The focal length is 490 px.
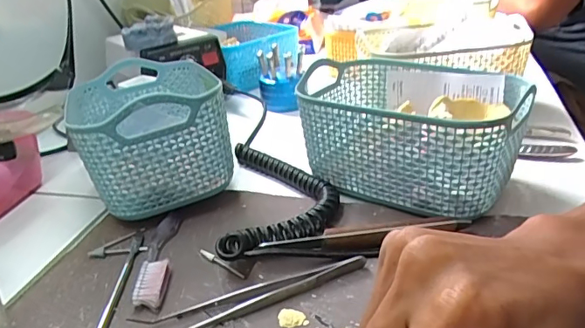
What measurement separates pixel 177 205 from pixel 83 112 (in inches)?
6.05

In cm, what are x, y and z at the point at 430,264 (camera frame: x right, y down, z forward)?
(4.8, 3.5, 17.1)

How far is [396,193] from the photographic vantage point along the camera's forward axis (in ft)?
1.182

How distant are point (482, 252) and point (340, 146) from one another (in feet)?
0.640

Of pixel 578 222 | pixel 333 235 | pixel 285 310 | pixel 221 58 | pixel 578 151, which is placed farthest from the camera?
pixel 221 58

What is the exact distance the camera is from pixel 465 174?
1.065 ft

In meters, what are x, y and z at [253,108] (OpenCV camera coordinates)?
(-0.046, -0.065, 0.574)

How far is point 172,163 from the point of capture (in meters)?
0.353

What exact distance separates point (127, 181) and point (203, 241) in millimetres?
69

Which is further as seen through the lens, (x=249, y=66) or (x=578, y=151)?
(x=249, y=66)

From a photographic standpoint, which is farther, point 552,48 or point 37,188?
point 552,48

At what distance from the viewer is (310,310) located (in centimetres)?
28.5

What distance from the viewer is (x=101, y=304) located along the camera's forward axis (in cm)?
30.4

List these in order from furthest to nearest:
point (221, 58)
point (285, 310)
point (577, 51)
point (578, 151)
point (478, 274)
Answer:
point (577, 51), point (221, 58), point (578, 151), point (285, 310), point (478, 274)

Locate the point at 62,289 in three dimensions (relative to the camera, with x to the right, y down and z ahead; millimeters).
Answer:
(-150, 82, 318)

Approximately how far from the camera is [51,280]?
0.328 metres

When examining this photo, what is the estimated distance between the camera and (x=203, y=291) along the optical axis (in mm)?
309

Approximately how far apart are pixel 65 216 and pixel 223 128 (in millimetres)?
156

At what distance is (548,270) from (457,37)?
0.420 metres

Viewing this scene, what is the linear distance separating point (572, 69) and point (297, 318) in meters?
1.073

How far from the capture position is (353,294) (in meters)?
0.296

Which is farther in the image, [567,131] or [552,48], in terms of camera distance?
[552,48]

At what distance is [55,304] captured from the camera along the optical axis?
0.306 metres
